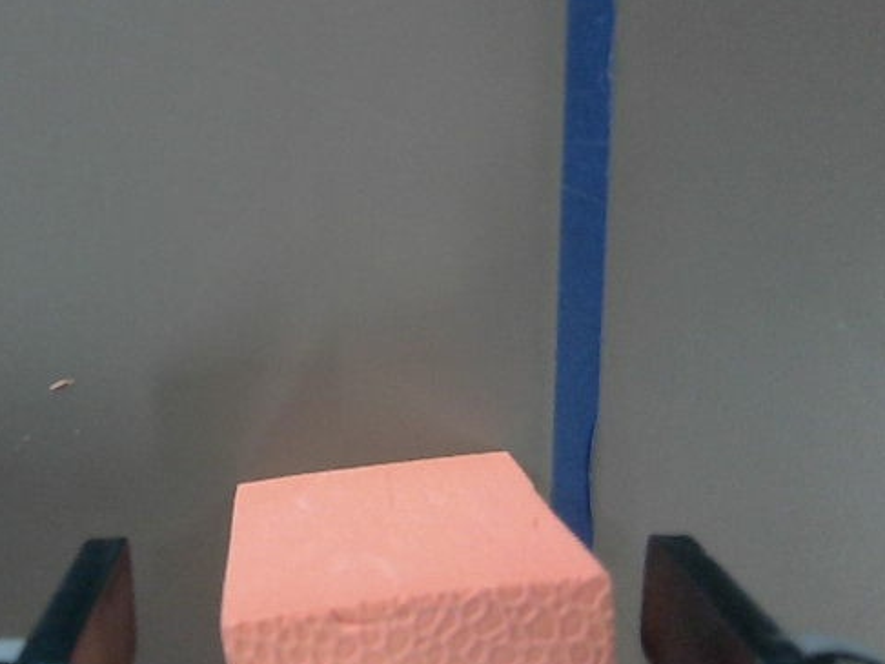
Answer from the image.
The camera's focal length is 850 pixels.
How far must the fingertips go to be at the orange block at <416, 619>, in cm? 3.5
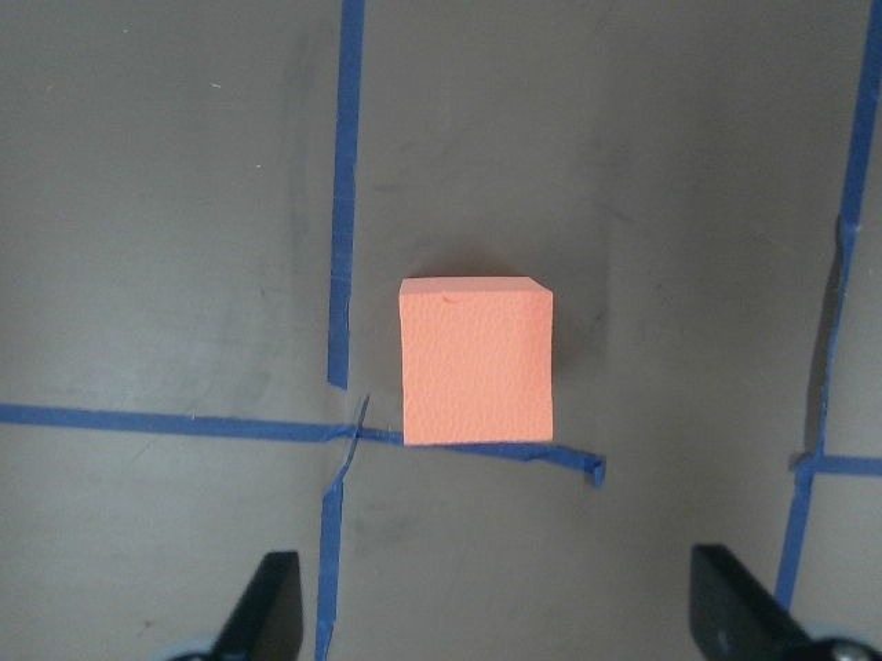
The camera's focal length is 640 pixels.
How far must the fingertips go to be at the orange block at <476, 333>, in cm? 10.1
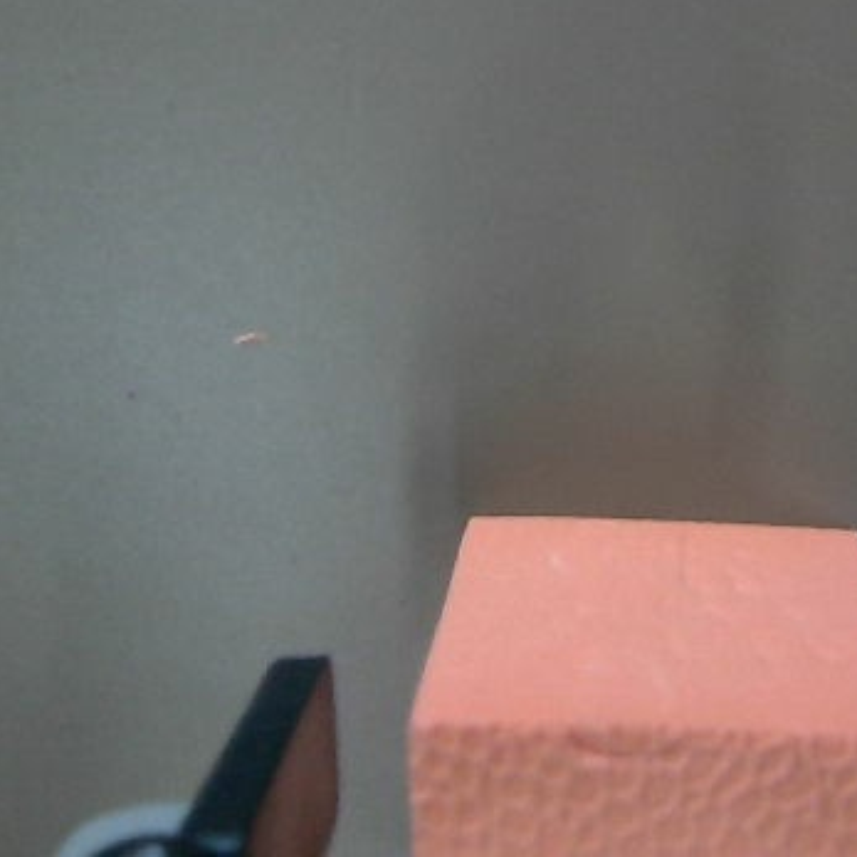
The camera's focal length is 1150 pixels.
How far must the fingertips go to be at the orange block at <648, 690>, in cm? 3.8
